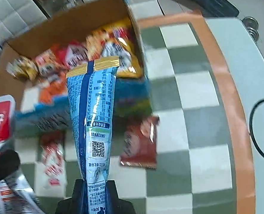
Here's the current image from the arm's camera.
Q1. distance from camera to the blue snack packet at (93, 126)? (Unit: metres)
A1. 0.11

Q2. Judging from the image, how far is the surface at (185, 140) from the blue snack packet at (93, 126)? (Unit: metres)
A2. 0.24

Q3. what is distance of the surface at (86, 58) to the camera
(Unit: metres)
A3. 0.41

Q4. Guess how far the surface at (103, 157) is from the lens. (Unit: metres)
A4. 0.11

